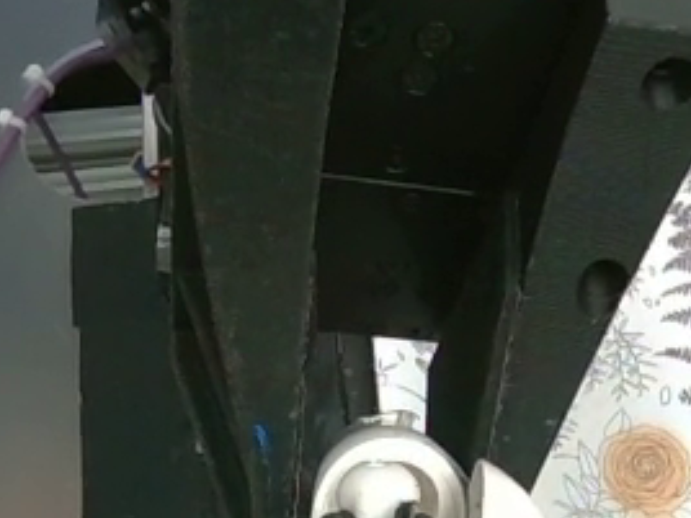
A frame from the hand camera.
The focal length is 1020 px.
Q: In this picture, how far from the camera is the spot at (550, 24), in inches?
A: 5.8in
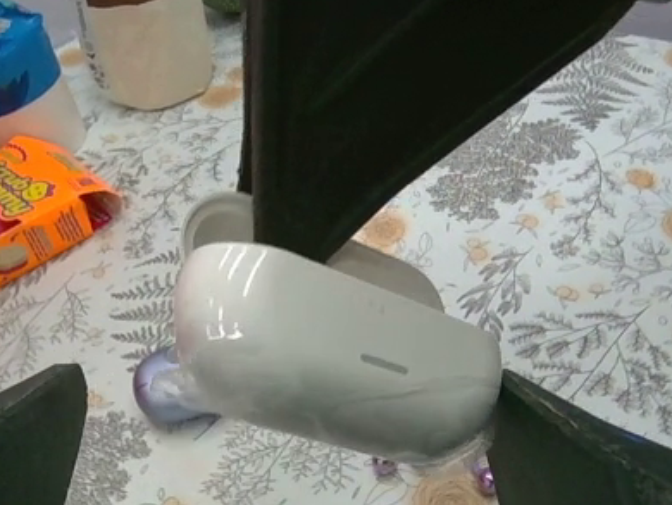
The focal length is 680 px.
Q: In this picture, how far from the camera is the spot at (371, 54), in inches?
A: 4.8in
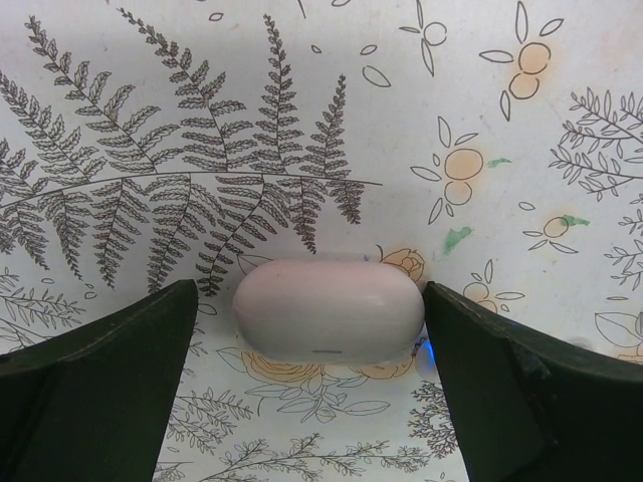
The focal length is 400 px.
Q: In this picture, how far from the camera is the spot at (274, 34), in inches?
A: 4.7in
